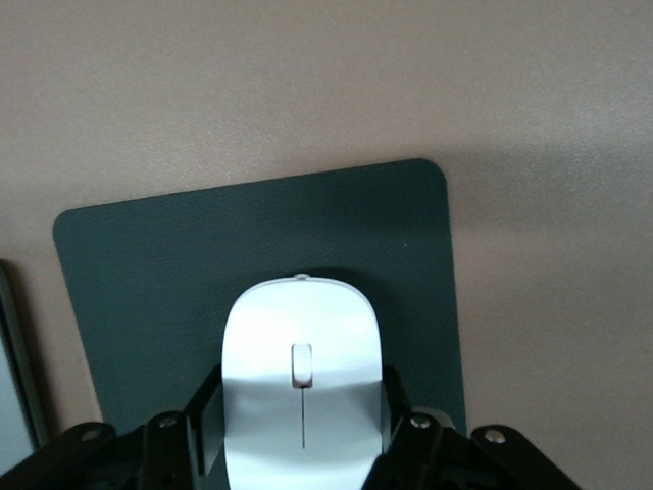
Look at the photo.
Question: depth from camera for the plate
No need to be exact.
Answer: I can't answer that: there isn't a plate in the photo.

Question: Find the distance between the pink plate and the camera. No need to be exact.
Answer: I can't tell, because I don't see any pink plate.

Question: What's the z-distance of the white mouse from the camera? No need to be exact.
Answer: 14 cm

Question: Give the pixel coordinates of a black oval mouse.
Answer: I can't tell, because I don't see any black oval mouse.

